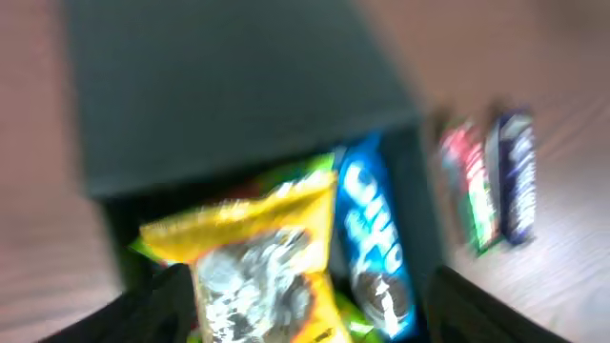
Q1. Point to a yellow packet. Not visible? Then just say "unknown".
A1. <257, 276>

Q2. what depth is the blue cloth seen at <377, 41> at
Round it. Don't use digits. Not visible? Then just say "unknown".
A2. unknown

Q3. What distance separates pixel <304, 219> from pixel <401, 143>? Round it. Don't use digits.
A3. Ten centimetres

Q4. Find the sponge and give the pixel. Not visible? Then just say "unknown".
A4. unknown

